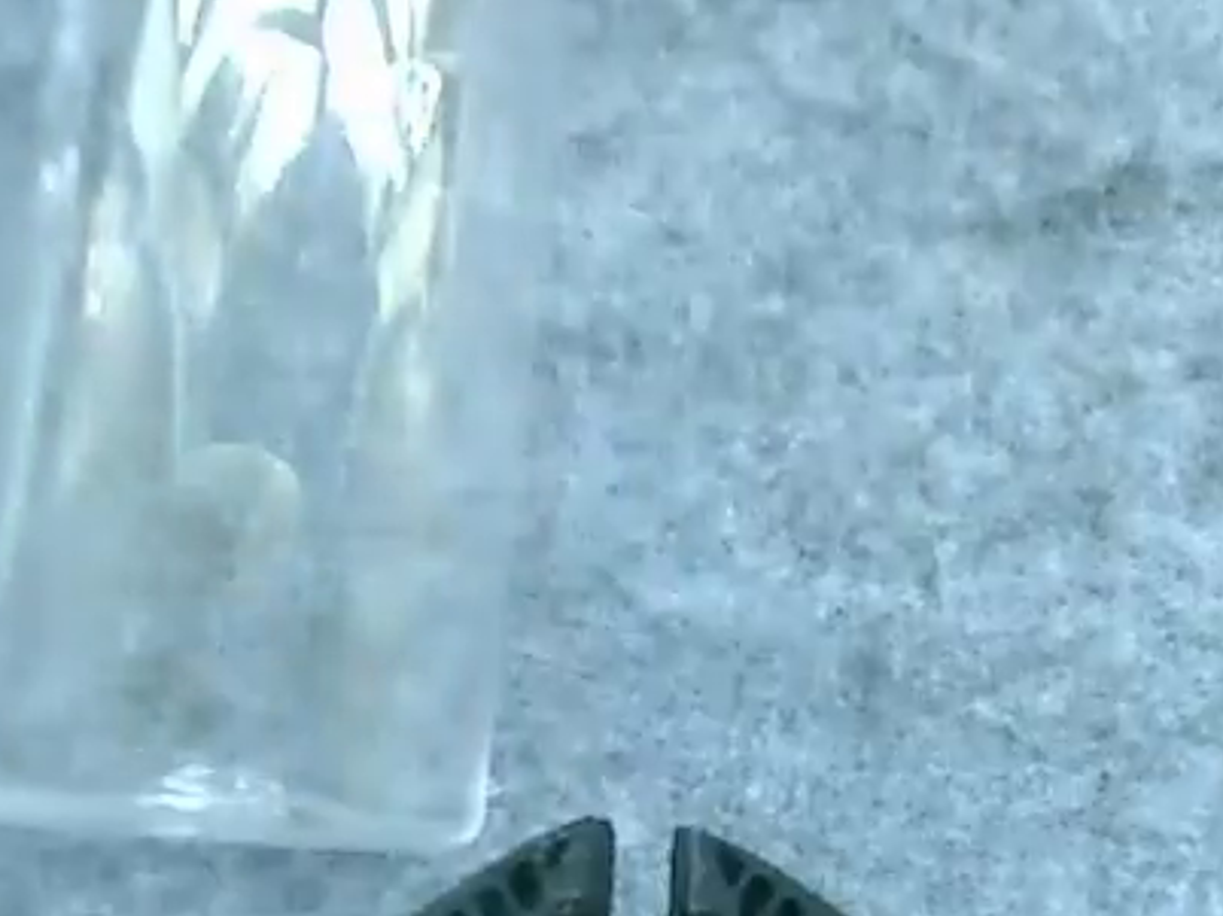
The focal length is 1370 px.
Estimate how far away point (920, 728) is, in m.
0.14
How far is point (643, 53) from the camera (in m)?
0.14
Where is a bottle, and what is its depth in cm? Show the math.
Position in the image: (226, 634)
Endpoints: (39, 327), (520, 380)
Span in the image = sqrt((520 - 39)**2 + (380 - 327)**2) = 484 px
Real span ~ 4.7 cm
Depth = focal length * real span / span in the image = 1370 * 4.7 / 484 = 13.3 cm
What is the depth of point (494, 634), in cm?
13.4
